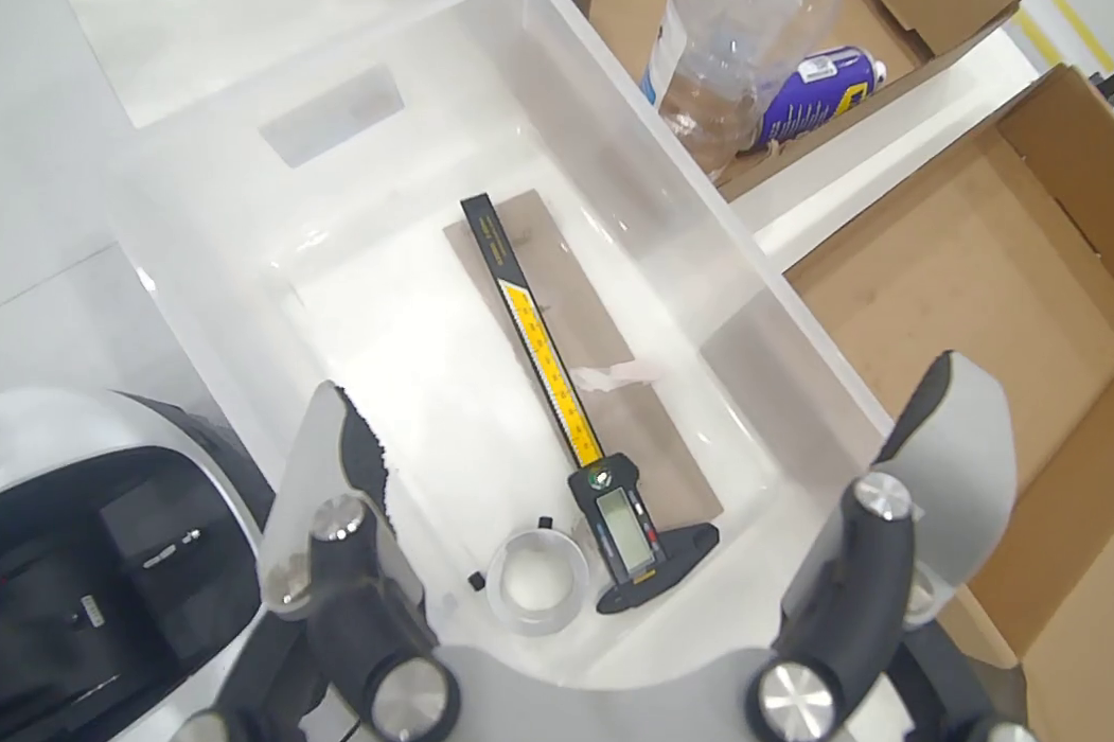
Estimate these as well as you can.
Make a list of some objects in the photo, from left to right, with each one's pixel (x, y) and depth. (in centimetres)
brown cardboard strip: [631, 420], 28.1 cm
purple bottle: [828, 83], 30.0 cm

